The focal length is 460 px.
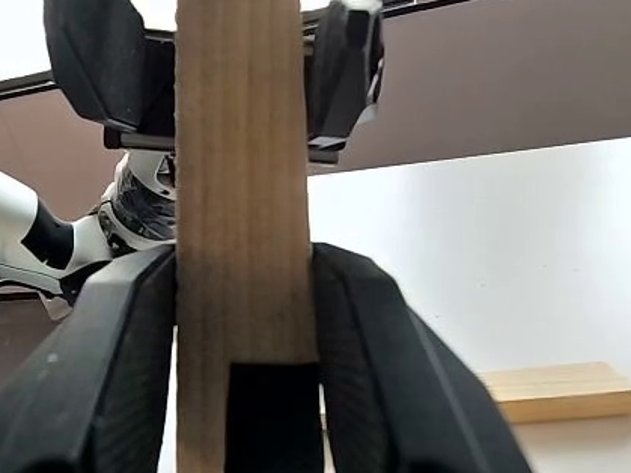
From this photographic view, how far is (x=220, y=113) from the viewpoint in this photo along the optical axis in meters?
0.10

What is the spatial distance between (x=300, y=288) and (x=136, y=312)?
0.127ft

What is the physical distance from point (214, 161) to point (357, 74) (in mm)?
64

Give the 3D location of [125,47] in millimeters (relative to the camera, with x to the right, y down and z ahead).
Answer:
(-59, -59, 136)

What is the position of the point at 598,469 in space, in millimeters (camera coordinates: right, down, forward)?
(176, 146, 315)

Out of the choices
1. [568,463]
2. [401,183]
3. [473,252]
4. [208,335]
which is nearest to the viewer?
[208,335]

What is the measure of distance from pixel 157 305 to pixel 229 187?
3.1 cm

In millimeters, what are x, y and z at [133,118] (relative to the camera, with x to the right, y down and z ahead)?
(-62, -40, 149)

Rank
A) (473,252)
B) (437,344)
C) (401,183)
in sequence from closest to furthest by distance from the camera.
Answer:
(437,344), (473,252), (401,183)

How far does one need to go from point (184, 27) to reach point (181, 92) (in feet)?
0.05

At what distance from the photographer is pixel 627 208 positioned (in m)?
0.59

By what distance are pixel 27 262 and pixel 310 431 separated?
0.32m

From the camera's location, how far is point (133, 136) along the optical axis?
0.527 feet

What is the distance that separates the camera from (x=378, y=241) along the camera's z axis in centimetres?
61.1

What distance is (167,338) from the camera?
0.09 m

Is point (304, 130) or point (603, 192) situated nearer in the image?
point (304, 130)

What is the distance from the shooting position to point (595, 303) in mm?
453

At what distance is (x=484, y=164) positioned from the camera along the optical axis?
771 mm

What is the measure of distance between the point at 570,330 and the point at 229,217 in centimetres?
41.3

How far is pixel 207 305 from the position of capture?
3.84 inches

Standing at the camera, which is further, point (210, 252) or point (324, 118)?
point (324, 118)

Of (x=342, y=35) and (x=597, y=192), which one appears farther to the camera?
(x=597, y=192)

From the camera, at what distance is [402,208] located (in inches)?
26.86
